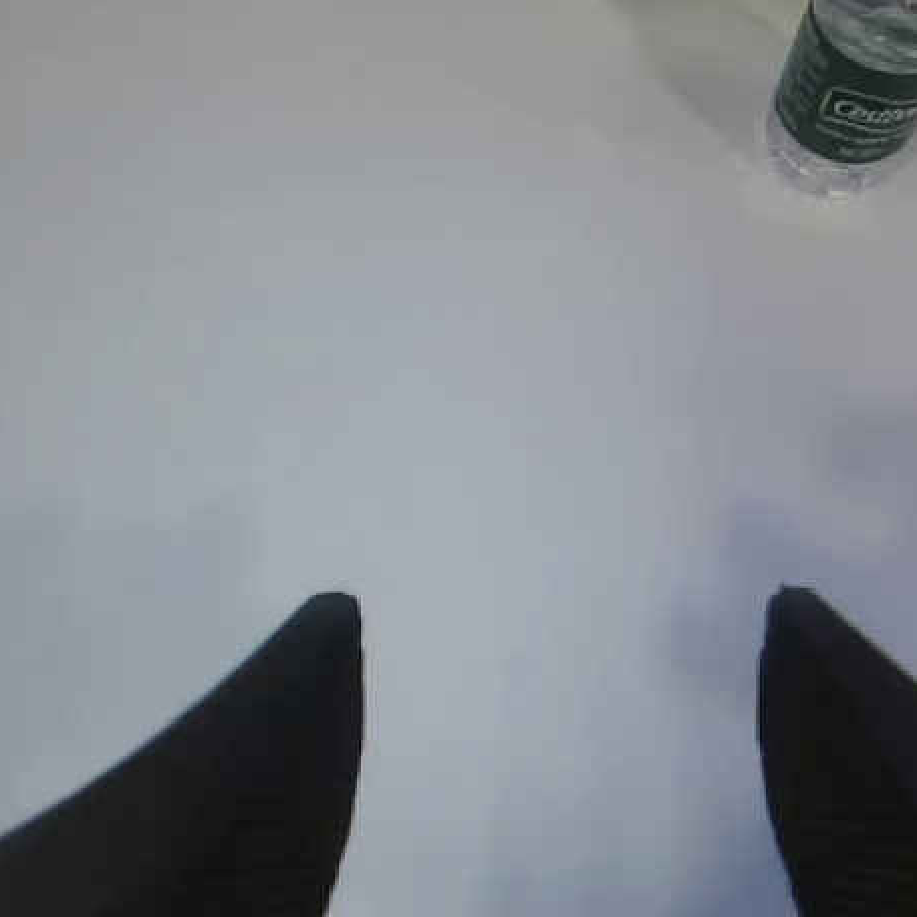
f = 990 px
1. What's the lateral misalignment of the bottle at [889, 21] relative to the jaws, in centimeters? No need to be exact. Tell me briefly.
11 cm right, approximately.
2. Along the tool's up/down axis, how far is the bottle at [889, 21] from the gripper's pointing line, in centimeters? No need to be exact. Answer in a sentence.
Shift 7 cm up to line up.
